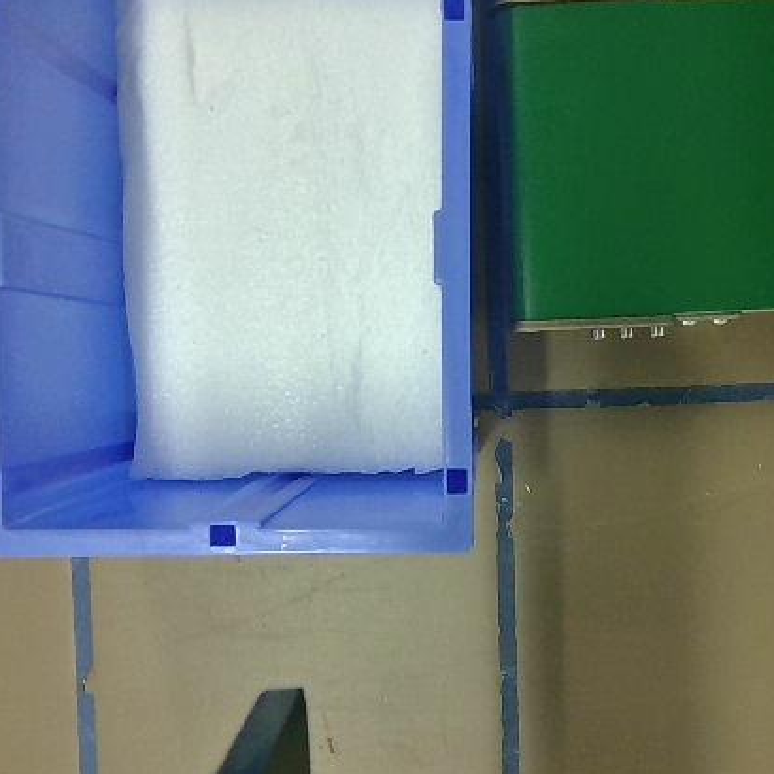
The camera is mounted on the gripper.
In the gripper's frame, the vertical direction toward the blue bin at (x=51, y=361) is up.
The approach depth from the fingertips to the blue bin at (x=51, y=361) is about 23.8 centimeters.
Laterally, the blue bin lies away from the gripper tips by 21.6 centimeters to the left.
